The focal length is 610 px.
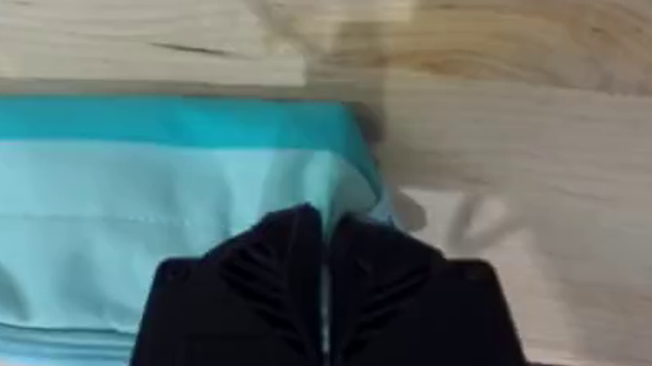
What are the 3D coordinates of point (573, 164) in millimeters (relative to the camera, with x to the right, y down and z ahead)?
(96, -7, 236)

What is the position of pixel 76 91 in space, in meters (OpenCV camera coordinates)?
(-0.107, -0.039, 0.261)

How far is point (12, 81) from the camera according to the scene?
0.867ft

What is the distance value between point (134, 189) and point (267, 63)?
0.07 m

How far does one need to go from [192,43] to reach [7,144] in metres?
0.08

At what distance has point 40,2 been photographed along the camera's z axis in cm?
24.0

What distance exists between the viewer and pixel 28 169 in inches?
9.20

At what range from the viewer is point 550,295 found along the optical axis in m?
0.27

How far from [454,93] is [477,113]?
0.040ft

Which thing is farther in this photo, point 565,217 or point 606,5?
point 565,217

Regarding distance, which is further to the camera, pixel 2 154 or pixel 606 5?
pixel 2 154

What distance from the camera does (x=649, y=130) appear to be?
22.3 centimetres

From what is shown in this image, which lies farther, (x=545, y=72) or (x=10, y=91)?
(x=10, y=91)

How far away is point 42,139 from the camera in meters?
0.23

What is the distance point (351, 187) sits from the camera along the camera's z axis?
0.722ft

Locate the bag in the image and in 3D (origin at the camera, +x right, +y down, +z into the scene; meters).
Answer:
(116, 240), at (-0.077, 0.021, 0.224)

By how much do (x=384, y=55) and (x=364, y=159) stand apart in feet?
0.13

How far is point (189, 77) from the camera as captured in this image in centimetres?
24.6
